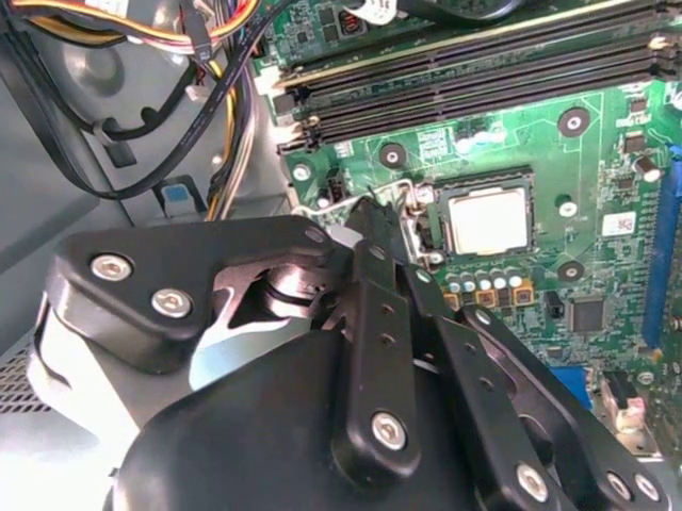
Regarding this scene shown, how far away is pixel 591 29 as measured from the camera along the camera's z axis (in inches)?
5.87

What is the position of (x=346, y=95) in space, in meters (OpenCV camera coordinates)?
(0.003, -0.068, 0.180)

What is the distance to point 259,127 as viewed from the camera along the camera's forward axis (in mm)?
204

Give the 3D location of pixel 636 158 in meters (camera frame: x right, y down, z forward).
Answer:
(0.125, -0.040, 0.175)

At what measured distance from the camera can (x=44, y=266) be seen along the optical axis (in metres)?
0.196

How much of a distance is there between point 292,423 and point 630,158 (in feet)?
0.600

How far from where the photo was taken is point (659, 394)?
220mm

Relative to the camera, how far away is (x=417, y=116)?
0.574 feet

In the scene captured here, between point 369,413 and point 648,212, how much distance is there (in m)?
0.186

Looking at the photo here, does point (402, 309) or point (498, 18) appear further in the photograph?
point (498, 18)

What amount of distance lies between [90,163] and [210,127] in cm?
7.7

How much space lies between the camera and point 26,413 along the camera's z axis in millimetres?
125

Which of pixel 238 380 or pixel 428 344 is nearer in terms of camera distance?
pixel 238 380

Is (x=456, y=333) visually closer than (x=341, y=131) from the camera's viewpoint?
Yes

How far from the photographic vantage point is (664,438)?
21.7 cm

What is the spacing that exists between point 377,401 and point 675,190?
0.169 meters

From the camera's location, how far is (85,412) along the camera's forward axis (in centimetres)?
7.3

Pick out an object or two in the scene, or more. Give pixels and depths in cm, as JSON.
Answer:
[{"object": "green motherboard", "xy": [597, 161], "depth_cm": 17.9}, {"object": "cpu", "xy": [489, 221], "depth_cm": 19.4}]
